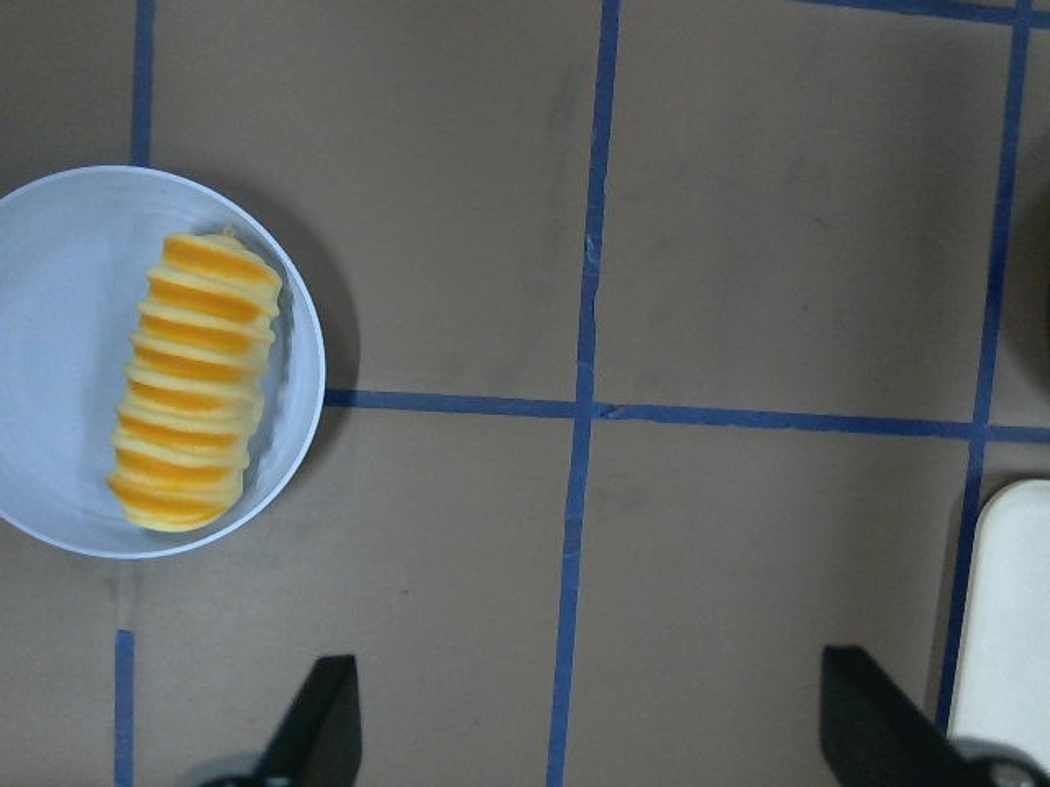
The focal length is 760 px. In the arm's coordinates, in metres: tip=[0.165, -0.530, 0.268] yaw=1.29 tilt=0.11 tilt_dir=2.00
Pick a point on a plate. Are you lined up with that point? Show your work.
Plate: pixel (82, 230)
Spot straight below the gripper: (512, 476)
Gap right in the picture ≈ -0.223 m
Gap up in the picture ≈ 0.139 m
Picture right, in the arm's axes = (cos(yaw), sin(yaw)) = (cos(1.29), sin(1.29)) = (0.277, 0.961)
Picture up, in the arm's axes = (-sin(yaw), cos(yaw)) = (-0.961, 0.277)
Move = gap right × picture right + gap up × picture up = -0.223 × (0.277, 0.961) + 0.139 × (-0.961, 0.277) = (-0.195, -0.176) m
Goal = tip + move = (0.165, -0.530) + (-0.195, -0.176) = (-0.030, -0.706) m
Distance to move = √((-0.195)² + (-0.176)²) = 0.263 m
Lined up (within 0.02 m)? 0.263 ≥ 0.02, so no
